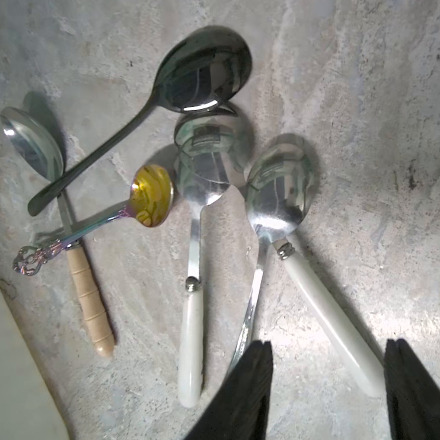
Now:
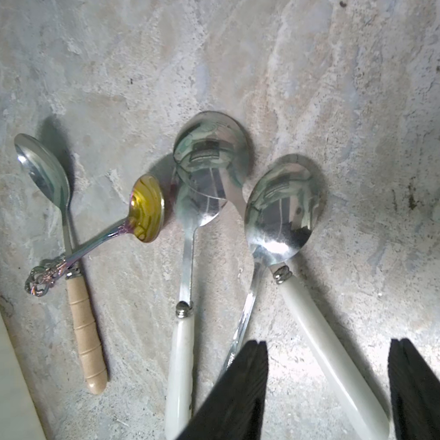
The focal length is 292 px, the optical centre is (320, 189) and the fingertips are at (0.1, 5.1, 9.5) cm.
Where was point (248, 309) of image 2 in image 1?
[257, 285]
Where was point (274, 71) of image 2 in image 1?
[279, 56]
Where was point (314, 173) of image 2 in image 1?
[309, 154]
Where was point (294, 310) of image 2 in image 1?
[300, 284]
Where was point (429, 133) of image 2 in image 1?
[429, 118]
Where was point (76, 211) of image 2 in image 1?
[78, 194]
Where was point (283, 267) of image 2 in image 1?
[286, 244]
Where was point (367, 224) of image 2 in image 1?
[370, 203]
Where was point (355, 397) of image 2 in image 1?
[357, 357]
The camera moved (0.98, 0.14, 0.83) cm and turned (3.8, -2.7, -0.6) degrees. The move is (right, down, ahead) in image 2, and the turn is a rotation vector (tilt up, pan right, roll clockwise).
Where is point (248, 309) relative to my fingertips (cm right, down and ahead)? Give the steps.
Match in image 1: (257, 285)
Lens distortion: small
Corrected for the turn = (257, 285) rotated by (-3.8, 2.7, 0.6) degrees = (269, 305)
Parallax in x = 269 − 248 = 21 px
Pixels from centre = 269 − 320 = -51 px
Depth = (focal length × move right − pixels from centre × move ahead) / parallax = (292 × 0.98 − (-51) × 0.83) / 21 = (286.16 − (-42.33)) / 21 = 328.49 / 21 = 15.6 cm
Right of the camera ≈ -3.8 cm
Down from the camera ≈ 6.0 cm
Offset = (right, down, depth) − fingertips = (-3.8, 6.0, 15.6) − (0.1, 5.1, 9.5) = (-3.9, 0.9, 6.1) cm
If I closed now, would that point be between the fingertips? no
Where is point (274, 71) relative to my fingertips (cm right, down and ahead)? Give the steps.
Match in image 1: (279, 56)
Lens distortion: small
Corrected for the turn = (279, 56) rotated by (-3.8, 2.7, 0.6) degrees = (295, 79)
Parallax in x = 295 − 274 = 21 px
Pixels from centre = 295 − 320 = -25 px
Depth = (focal length × move right − pixels from centre × move ahead) / parallax = (292 × 0.98 − (-25) × 0.83) / 21 = (286.16 − (-20.75)) / 21 = 306.91 / 21 = 14.6 cm
Right of the camera ≈ -2.3 cm
Down from the camera ≈ -5.5 cm
Offset = (right, down, depth) − fingertips = (-2.3, -5.5, 14.6) − (0.1, 5.1, 9.5) = (-2.4, -10.6, 5.1) cm
If I closed now, would that point be between the fingertips? no
